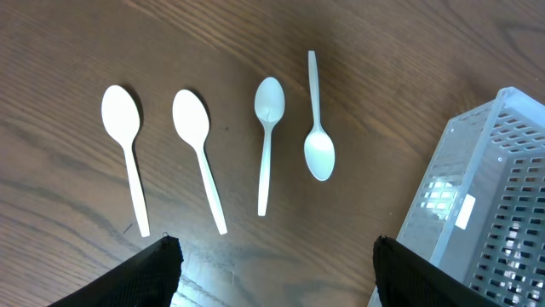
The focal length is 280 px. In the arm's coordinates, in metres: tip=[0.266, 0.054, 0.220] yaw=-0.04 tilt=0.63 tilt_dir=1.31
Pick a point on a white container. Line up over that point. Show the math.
White container: at (473, 226)
Spot straight below the gripper: (241, 212)
Gap right in the picture: about 0.301 m
Gap up in the picture: about -0.017 m
Picture right, in the arm's axes = (cos(yaw), sin(yaw)) = (cos(-0.04), sin(-0.04)) = (0.999, -0.040)
Picture up, in the arm's axes = (-sin(yaw), cos(yaw)) = (0.040, 0.999)
Move = gap right * picture right + gap up * picture up = 0.301 * (0.999, -0.040) + (-0.017) * (0.040, 0.999) = (0.300, -0.029) m
Target = tip + move = (0.266, 0.054) + (0.300, -0.029) = (0.566, 0.025) m
Distance to move = sqrt(0.300^2 + (-0.029)^2) = 0.301 m
Already lined up (within 0.02 m)? 0.301 >= 0.02, so no
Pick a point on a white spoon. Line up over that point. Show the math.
White spoon: at (269, 95)
Spot straight below the gripper: (241, 212)
Gap right in the picture: about 0.028 m
Gap up in the picture: about 0.142 m
Picture right, in the arm's axes = (cos(yaw), sin(yaw)) = (cos(-0.04), sin(-0.04)) = (0.999, -0.040)
Picture up, in the arm's axes = (-sin(yaw), cos(yaw)) = (0.040, 0.999)
Move = gap right * picture right + gap up * picture up = 0.028 * (0.999, -0.040) + 0.142 * (0.040, 0.999) = (0.034, 0.141) m
Target = tip + move = (0.266, 0.054) + (0.034, 0.141) = (0.300, 0.195) m
Distance to move = sqrt(0.034^2 + 0.141^2) = 0.145 m
Already lined up (within 0.02 m)? 0.145 >= 0.02, so no
